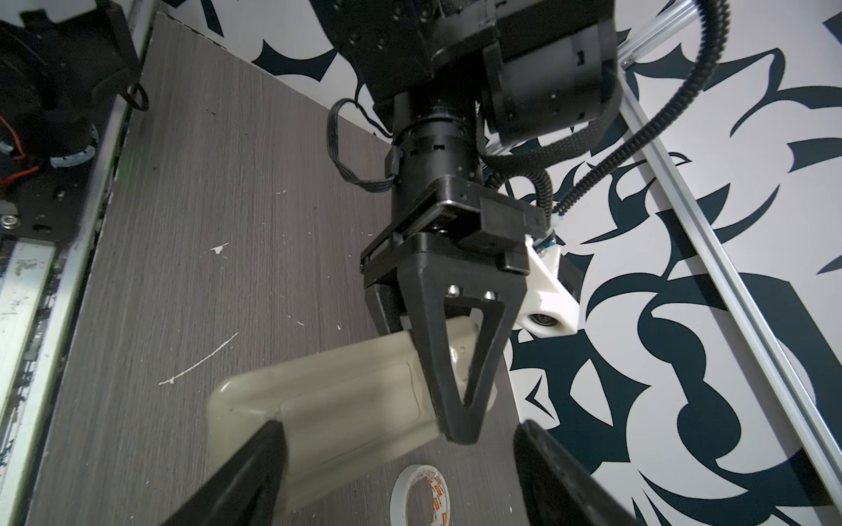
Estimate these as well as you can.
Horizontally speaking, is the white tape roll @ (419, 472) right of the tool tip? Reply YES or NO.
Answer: YES
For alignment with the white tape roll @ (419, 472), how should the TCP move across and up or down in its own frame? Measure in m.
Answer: Go 0.027 m right and 0.333 m down.
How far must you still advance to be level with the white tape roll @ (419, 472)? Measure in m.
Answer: 0.182 m along the approach axis.
